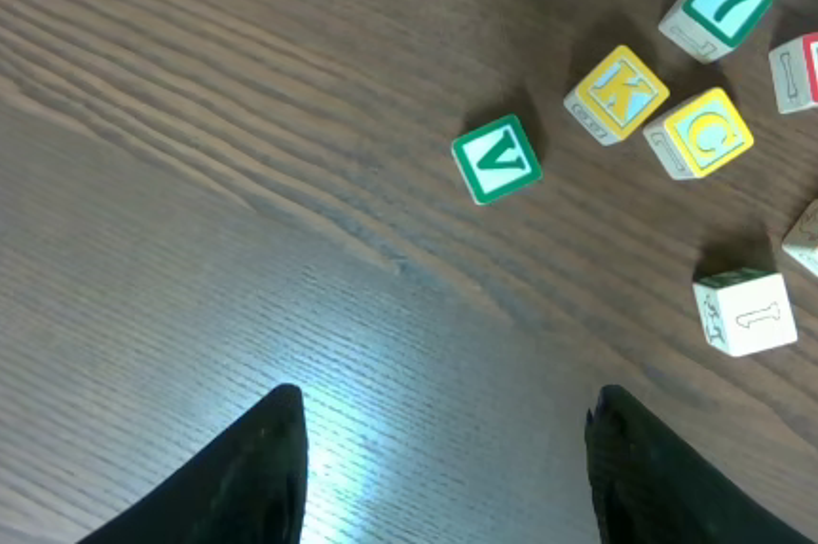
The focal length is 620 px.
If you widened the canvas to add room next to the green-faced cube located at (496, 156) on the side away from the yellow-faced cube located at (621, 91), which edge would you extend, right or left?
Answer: left
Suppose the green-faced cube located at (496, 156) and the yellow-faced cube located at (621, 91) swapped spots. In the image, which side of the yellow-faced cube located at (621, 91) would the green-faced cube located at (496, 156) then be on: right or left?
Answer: right
